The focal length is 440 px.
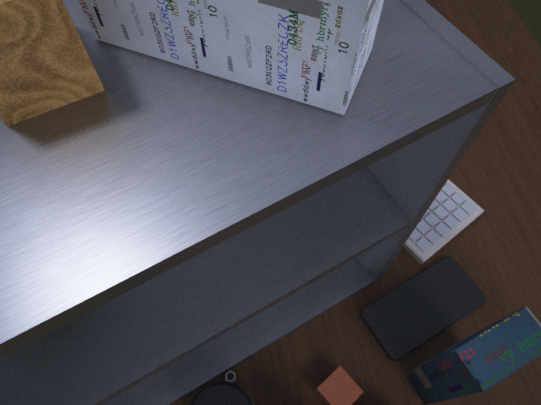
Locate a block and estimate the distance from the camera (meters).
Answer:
(339, 389), 0.500 meters

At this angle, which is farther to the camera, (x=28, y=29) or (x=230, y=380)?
(x=230, y=380)

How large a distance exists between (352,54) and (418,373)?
0.41 meters

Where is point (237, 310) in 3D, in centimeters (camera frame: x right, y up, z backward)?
(-2.9, -9.6, -38.4)

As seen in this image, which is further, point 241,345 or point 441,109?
point 241,345

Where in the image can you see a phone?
(421, 308)

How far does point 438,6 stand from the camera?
0.87 m

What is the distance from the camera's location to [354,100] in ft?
0.85

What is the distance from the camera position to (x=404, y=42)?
0.28m

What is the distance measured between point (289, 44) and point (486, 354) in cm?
33.0

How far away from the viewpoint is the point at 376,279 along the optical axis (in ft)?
1.91

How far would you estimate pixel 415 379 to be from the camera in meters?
0.52

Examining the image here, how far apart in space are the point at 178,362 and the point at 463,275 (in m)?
0.39

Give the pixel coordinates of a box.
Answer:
(479, 359)

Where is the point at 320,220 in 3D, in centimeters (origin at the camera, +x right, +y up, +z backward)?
(4.9, -1.8, -42.6)

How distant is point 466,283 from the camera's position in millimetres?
590

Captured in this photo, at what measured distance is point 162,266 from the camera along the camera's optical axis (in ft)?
0.71

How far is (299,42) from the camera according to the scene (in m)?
0.22

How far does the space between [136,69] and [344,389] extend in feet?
1.35

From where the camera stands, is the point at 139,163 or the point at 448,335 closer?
the point at 139,163
